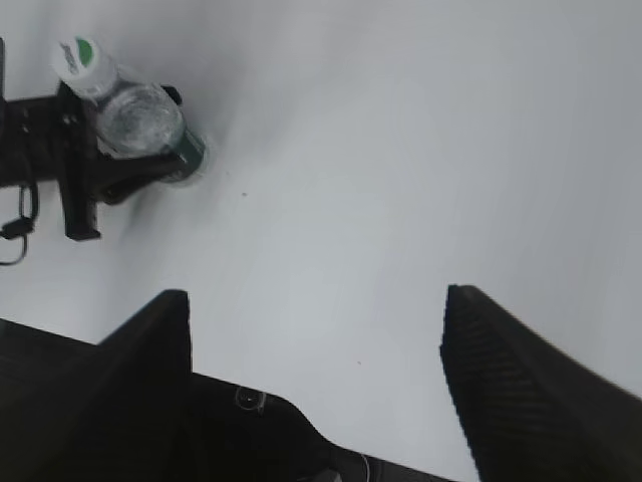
Q: Which side of centre would the white cap seen at <81, 64> appear on in a copy of this photo wrongly mirrored left-to-right once, left or right?
A: right
Q: Would the white cap seen at <81, 64> sit on the right once the photo is rotated through 180 degrees?
A: yes
